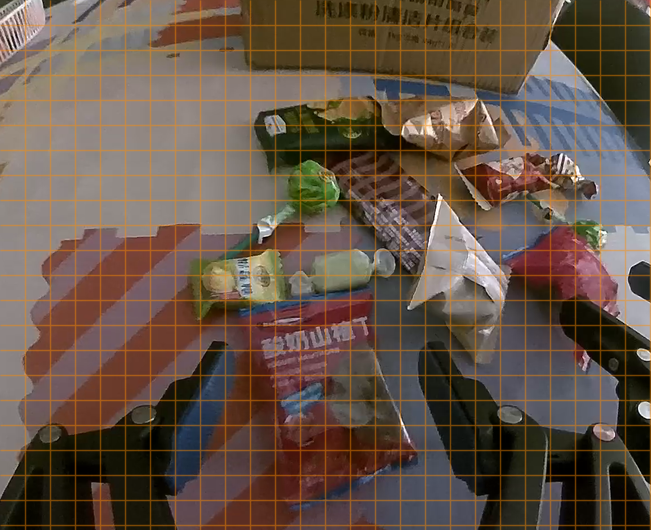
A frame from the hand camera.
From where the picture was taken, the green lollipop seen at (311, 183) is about 160 mm away.
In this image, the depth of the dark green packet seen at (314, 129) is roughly 185 mm.
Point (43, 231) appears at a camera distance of 164 mm.
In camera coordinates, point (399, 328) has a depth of 152 mm.
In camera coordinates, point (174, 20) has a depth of 294 mm.
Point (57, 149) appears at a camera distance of 197 mm.
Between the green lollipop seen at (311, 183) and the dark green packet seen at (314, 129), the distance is 46 mm.
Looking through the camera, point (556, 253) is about 149 mm away.
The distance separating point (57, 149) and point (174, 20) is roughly 215 mm.
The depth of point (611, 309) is 132 mm.
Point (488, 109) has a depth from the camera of 234 mm.
